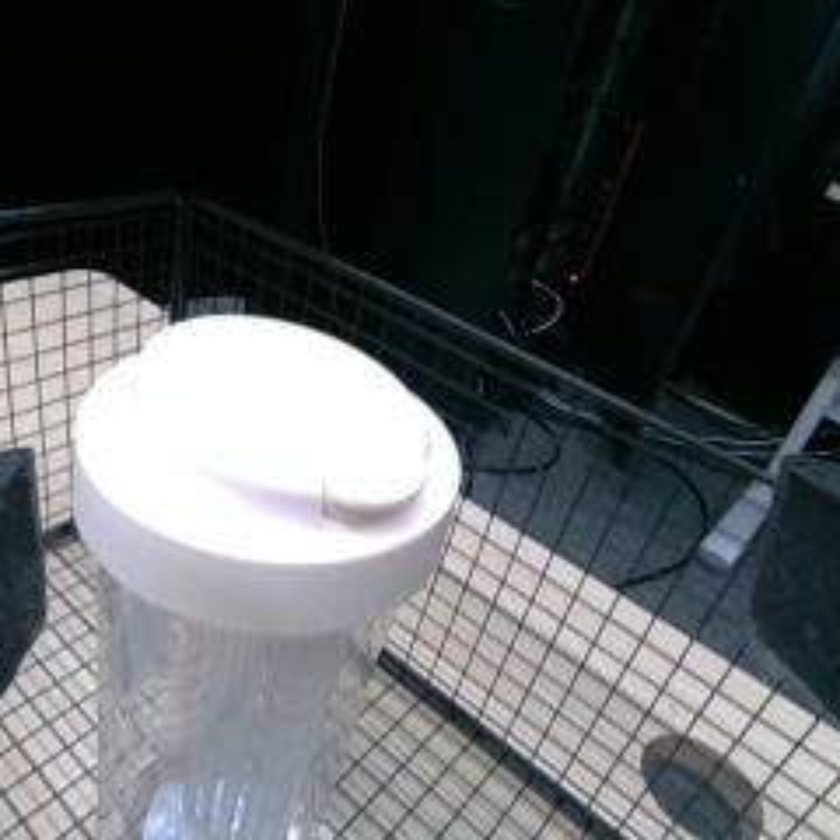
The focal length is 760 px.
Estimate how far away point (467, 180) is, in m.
1.529
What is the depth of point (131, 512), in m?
0.140
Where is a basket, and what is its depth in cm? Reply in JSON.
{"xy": [582, 712], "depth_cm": 33.7}
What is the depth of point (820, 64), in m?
1.224
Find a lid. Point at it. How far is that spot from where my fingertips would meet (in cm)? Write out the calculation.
Where the fingertips would meet: at (381, 464), depth: about 11.2 cm
Lid: at (267, 463), depth: about 14.1 cm
Ahead = object depth - fingertip depth = 14.1 - 11.2 = 2.9 cm
Right of the fingertips: about -1.9 cm
Down from the fingertips: about 0.2 cm
Straight-line distance = sqrt(ahead^2 + right^2 + down^2) = sqrt(2.9^2 + (-1.9)^2 + 0.2^2) = 3.5 cm
